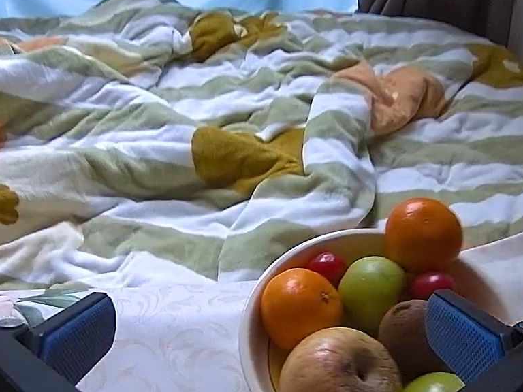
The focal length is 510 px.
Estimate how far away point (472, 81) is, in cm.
102.1
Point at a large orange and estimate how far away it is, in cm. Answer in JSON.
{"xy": [298, 303], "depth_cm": 31.1}
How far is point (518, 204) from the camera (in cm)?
66.9
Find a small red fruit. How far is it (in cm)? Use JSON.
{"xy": [329, 264], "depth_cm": 35.9}
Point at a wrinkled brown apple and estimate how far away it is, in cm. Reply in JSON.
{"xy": [340, 386], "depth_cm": 24.9}
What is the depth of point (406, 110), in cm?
89.2
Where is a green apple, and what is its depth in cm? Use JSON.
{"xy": [370, 285], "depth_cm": 32.9}
